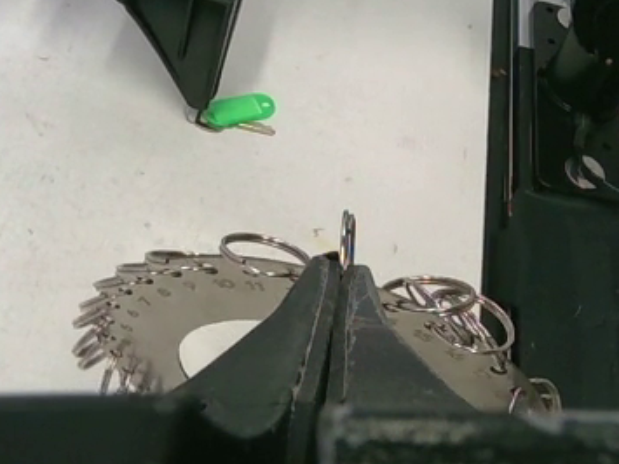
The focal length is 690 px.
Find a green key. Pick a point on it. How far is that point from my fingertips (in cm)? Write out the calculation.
Where the fingertips would meet: at (341, 277), depth: about 14.9 cm
Green key: at (225, 112), depth: about 46.2 cm
Ahead = object depth - fingertip depth = 46.2 - 14.9 = 31.3 cm
Right of the fingertips: about -8.8 cm
Down from the fingertips: about -7.5 cm
Straight-line distance = sqrt(ahead^2 + right^2 + down^2) = sqrt(31.3^2 + (-8.8)^2 + (-7.5)^2) = 33.4 cm
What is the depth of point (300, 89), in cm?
49.2
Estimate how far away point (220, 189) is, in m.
0.432
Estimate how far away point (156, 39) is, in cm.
42.0
